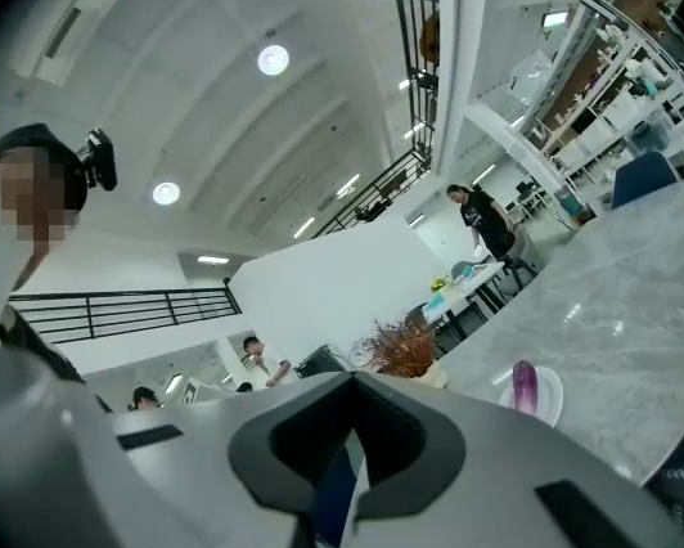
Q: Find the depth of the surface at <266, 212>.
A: roughly 702 centimetres
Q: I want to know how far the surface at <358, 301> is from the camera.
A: roughly 346 centimetres
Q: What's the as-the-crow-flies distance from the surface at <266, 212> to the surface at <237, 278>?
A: roughly 338 centimetres
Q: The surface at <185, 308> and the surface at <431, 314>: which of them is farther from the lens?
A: the surface at <185, 308>
